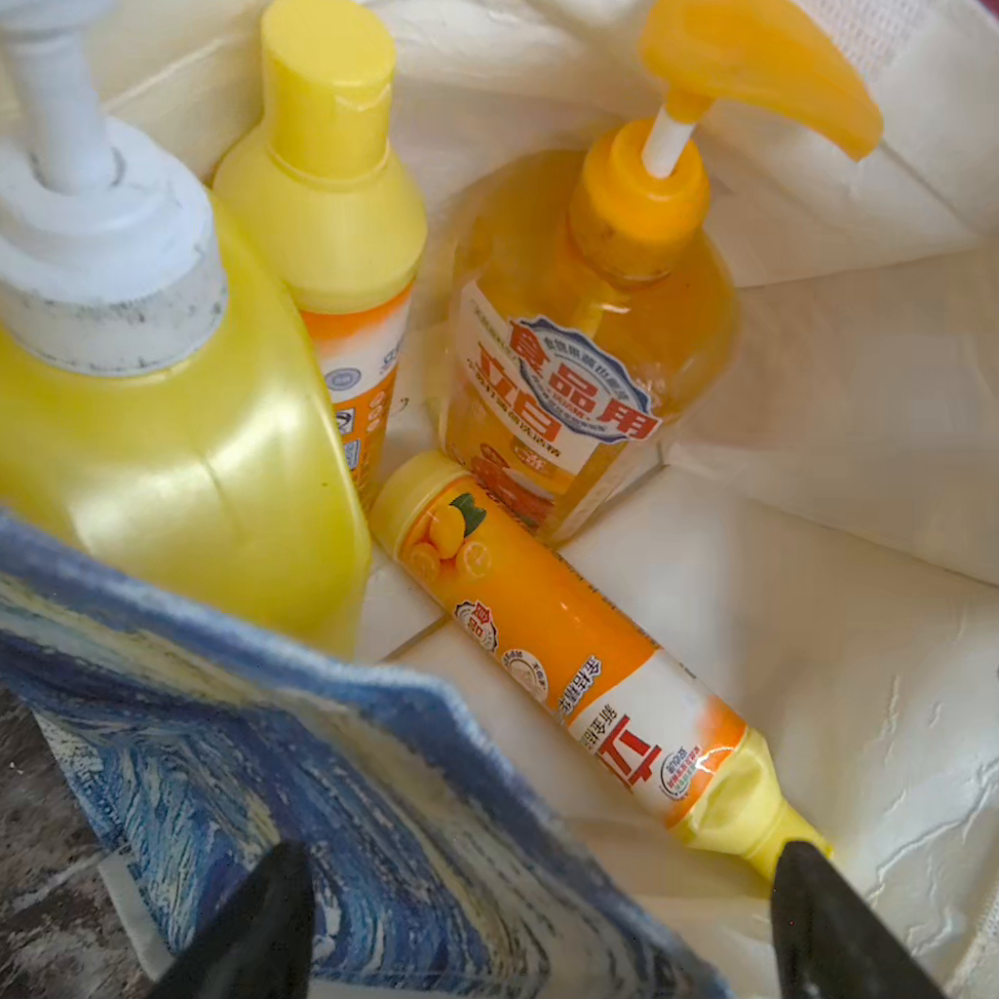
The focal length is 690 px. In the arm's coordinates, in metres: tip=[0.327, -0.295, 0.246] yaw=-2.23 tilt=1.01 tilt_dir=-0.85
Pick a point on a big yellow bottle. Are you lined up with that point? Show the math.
Big yellow bottle: at (594, 295)
Going straight down, the gripper lands at: (542, 878)
Gap right in the picture ≈ 0.030 m
Gap up in the picture ≈ 0.149 m
Picture right, in the arm's axes = (cos(yaw), sin(yaw)) = (cos(-2.23), sin(-2.23)) = (-0.612, -0.790)
Picture up, in the arm's axes = (-sin(yaw), cos(yaw)) = (0.790, -0.612)
Move = gap right * picture right + gap up * picture up = 0.030 * (-0.612, -0.790) + 0.149 * (0.790, -0.612) = (0.099, -0.115) m
Target = tip + move = (0.327, -0.295) + (0.099, -0.115) = (0.426, -0.410) m
Distance to move = sqrt(0.099^2 + (-0.115)^2) = 0.152 m
Lined up (within 0.02 m)? 0.152 >= 0.02, so no
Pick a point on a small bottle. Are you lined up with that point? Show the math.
Small bottle: at (649, 723)
Going straight down, the gripper lands at: (542, 878)
Gap right in the picture ≈ 0.092 m
Gap up in the picture ≈ 0.056 m
Picture right, in the arm's axes = (cos(yaw), sin(yaw)) = (cos(-2.23), sin(-2.23)) = (-0.612, -0.790)
Picture up, in the arm's axes = (-sin(yaw), cos(yaw)) = (0.790, -0.612)
Move = gap right * picture right + gap up * picture up = 0.092 * (-0.612, -0.790) + 0.056 * (0.790, -0.612) = (-0.012, -0.107) m
Target = tip + move = (0.327, -0.295) + (-0.012, -0.107) = (0.315, -0.402) m
Distance to move = sqrt((-0.012)^2 + (-0.107)^2) = 0.108 m
Lined up (within 0.02 m)? 0.108 >= 0.02, so no
